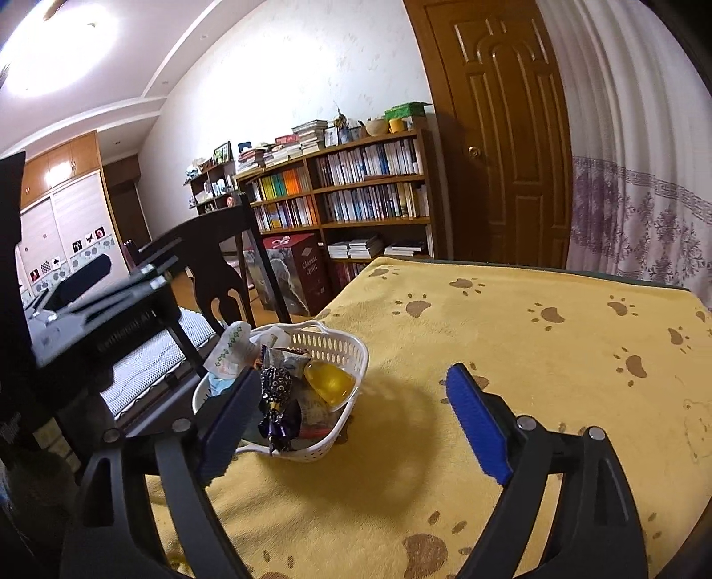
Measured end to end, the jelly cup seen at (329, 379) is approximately 4.8 cm.
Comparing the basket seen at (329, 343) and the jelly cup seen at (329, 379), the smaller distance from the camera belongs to the jelly cup.
